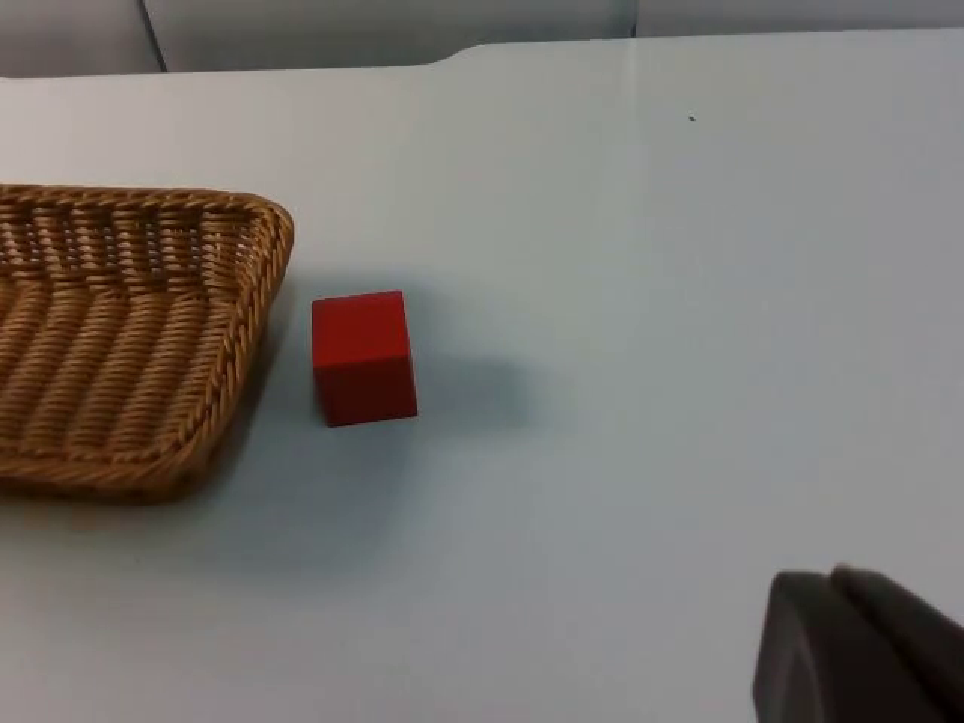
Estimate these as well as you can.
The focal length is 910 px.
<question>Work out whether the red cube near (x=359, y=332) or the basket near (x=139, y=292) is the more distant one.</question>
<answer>the basket</answer>
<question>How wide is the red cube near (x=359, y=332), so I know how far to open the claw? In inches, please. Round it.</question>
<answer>2 inches</answer>
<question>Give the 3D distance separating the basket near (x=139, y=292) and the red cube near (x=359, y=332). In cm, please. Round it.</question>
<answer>17 centimetres</answer>
